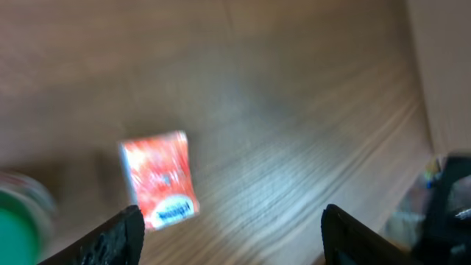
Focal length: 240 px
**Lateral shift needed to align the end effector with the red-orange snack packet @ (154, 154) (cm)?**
left by 6.6

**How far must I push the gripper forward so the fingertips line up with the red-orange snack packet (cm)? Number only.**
9.6

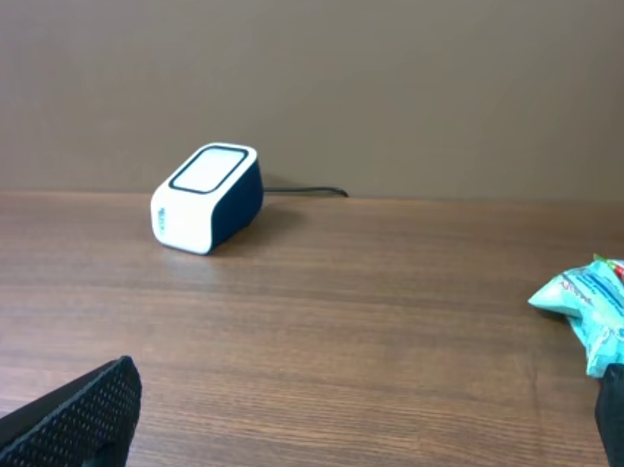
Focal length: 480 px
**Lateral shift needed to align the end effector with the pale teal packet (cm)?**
right by 16.4

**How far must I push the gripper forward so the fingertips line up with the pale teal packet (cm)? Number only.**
23.1

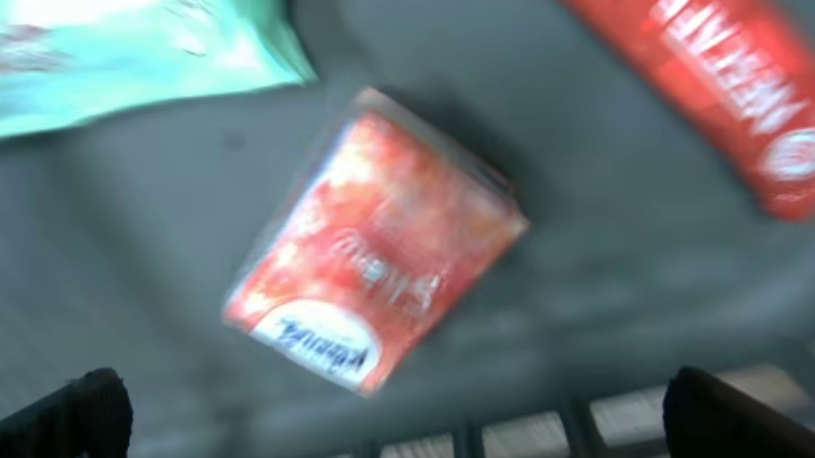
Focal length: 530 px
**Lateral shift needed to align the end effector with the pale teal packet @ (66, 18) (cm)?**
left by 7.7

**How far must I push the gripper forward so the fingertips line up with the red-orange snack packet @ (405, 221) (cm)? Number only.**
5.0

